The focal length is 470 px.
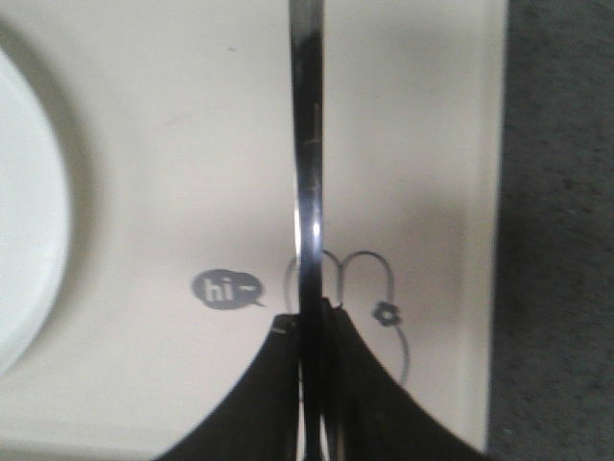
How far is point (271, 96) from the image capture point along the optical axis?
206 millimetres

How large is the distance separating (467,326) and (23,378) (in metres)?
0.20

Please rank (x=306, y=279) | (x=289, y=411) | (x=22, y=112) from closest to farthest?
(x=289, y=411)
(x=306, y=279)
(x=22, y=112)

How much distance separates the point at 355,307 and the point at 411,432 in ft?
0.47

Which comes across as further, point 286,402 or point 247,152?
point 247,152

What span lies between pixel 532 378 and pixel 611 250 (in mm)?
66

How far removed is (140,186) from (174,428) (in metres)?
0.11

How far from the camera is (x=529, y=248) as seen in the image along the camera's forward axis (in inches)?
8.24

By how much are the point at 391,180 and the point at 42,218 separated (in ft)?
0.49

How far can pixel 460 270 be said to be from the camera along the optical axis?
208 mm

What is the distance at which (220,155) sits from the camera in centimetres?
20.7

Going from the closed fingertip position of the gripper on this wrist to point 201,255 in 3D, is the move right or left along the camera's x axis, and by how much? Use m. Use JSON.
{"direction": "left", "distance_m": 0.048}

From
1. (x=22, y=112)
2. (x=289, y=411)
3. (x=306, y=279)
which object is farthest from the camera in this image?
(x=22, y=112)

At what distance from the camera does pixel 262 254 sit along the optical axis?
21.0cm

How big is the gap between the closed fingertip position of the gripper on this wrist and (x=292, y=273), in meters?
0.09

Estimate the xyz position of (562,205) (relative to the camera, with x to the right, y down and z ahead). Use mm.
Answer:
(113, -6, 208)

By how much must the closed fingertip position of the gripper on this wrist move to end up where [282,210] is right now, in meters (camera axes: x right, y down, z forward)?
(-0.013, -0.036, 0.092)

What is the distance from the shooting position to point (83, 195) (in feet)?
0.68

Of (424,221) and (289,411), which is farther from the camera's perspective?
(424,221)

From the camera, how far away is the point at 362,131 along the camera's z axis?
0.677 feet

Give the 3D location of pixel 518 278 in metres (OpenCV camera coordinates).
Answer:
(0.095, 0.026, 0.210)

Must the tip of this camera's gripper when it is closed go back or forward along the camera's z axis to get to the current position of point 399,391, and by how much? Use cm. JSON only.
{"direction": "back", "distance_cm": 3.9}

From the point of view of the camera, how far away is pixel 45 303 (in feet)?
0.67

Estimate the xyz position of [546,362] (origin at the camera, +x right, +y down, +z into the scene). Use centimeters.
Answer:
(10.8, 6.3, 21.2)

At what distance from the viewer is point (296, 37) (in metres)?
0.07

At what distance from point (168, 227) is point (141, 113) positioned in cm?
5.0

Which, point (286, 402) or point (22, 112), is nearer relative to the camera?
point (286, 402)
